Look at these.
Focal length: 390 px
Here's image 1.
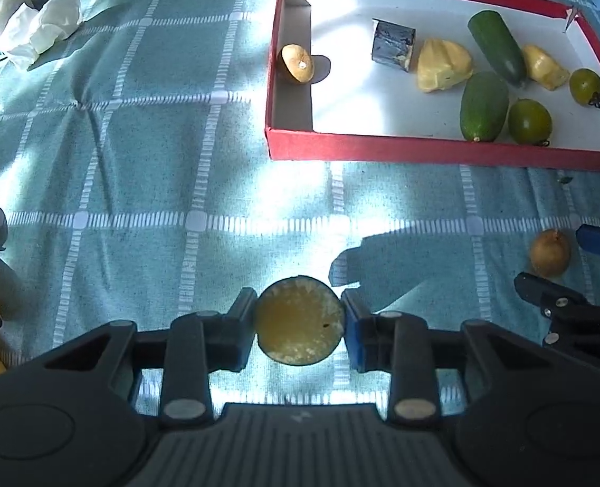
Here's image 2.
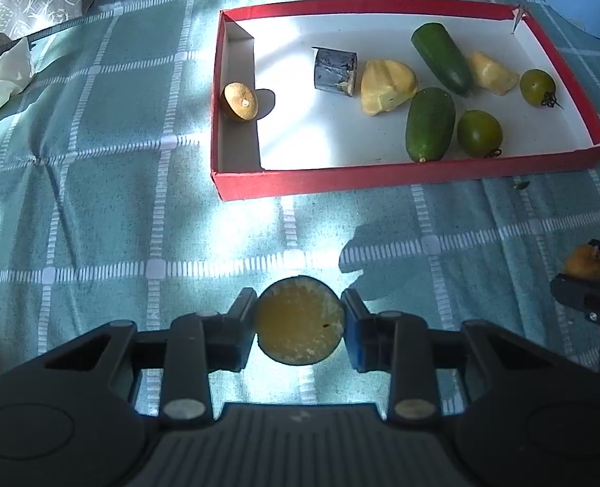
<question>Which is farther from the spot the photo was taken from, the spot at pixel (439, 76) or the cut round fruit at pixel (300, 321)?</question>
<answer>The spot at pixel (439, 76)</answer>
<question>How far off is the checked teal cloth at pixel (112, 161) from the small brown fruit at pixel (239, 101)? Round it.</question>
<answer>Approximately 11 cm</answer>
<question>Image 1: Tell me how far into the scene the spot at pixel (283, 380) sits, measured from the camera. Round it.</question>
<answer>Approximately 21 cm</answer>
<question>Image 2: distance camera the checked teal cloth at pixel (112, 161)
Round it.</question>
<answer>Approximately 28 cm</answer>
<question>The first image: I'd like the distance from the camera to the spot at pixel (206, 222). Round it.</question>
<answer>Approximately 24 cm</answer>
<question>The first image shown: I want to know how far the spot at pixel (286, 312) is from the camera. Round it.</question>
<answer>Approximately 13 cm</answer>
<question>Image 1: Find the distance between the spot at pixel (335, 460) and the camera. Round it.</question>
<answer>Approximately 5 cm</answer>
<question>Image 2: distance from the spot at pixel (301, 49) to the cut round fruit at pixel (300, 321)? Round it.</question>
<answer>Approximately 27 cm</answer>
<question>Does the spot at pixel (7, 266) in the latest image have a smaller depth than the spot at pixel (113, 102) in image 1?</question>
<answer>Yep</answer>
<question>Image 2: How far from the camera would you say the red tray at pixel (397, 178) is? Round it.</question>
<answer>Approximately 25 cm</answer>
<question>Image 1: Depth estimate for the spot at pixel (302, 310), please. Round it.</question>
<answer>Approximately 13 cm</answer>
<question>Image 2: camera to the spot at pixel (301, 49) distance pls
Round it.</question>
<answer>Approximately 32 cm</answer>
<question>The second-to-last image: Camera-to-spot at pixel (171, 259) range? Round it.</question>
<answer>Approximately 23 cm</answer>
